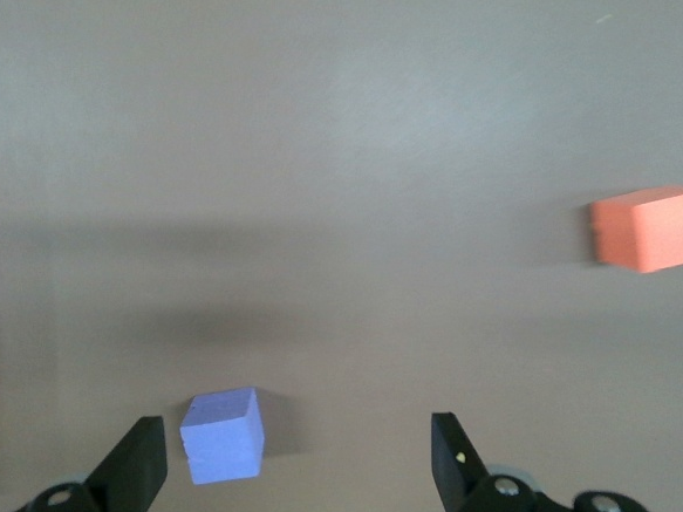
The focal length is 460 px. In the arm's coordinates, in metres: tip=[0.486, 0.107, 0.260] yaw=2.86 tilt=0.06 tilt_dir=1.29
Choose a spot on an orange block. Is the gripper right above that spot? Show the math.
Orange block: pixel (648, 230)
Where the gripper would land: (315, 267)
Offset right in the picture: about 0.274 m
Offset up in the picture: about 0.040 m
Picture right, in the arm's axes = (cos(yaw), sin(yaw)) = (cos(2.86), sin(2.86)) = (-0.961, 0.278)
Picture up, in the arm's axes = (-sin(yaw), cos(yaw)) = (-0.278, -0.961)
Move = offset right * picture right + offset up * picture up = 0.274 * (-0.961, 0.278) + 0.040 * (-0.278, -0.961) = (-0.274, 0.038) m
New position = tip + move = (0.486, 0.107) + (-0.274, 0.038) = (0.212, 0.145) m
Distance to move = sqrt((-0.274)^2 + 0.038^2) = 0.277 m
Lined up (within 0.02 m)? 0.277 >= 0.02, so no
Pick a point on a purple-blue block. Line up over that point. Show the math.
Purple-blue block: pixel (222, 428)
Where the gripper would land: (315, 267)
Offset right in the picture: about -0.082 m
Offset up in the picture: about -0.130 m
Picture right, in the arm's axes = (cos(yaw), sin(yaw)) = (cos(2.86), sin(2.86)) = (-0.961, 0.278)
Picture up, in the arm's axes = (-sin(yaw), cos(yaw)) = (-0.278, -0.961)
Move = offset right * picture right + offset up * picture up = -0.082 * (-0.961, 0.278) + (-0.130) * (-0.278, -0.961) = (0.115, 0.102) m
New position = tip + move = (0.486, 0.107) + (0.115, 0.102) = (0.601, 0.209) m
Distance to move = sqrt(0.115^2 + 0.102^2) = 0.154 m
Lined up before moving (within 0.02 m)? 0.154 >= 0.02, so no
